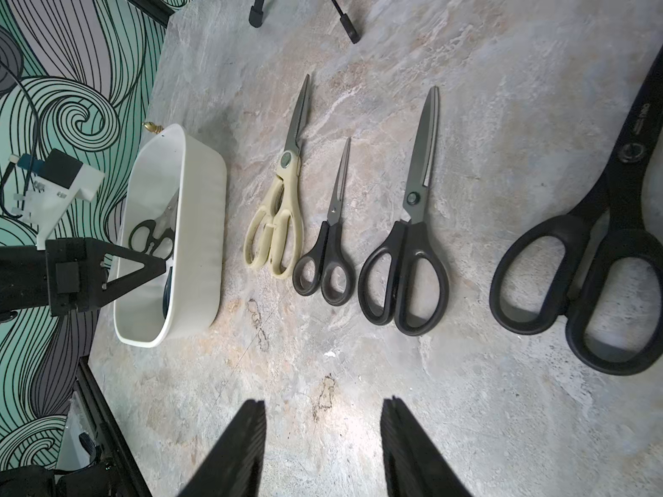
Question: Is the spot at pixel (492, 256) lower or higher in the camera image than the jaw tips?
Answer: Higher

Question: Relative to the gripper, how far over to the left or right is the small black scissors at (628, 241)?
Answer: Right by 14.7 cm

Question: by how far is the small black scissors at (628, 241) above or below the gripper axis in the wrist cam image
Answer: Up by 3.1 cm

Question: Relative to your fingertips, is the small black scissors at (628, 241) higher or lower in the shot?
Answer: Higher

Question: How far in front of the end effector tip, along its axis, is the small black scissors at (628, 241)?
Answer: Roughly 6.2 cm

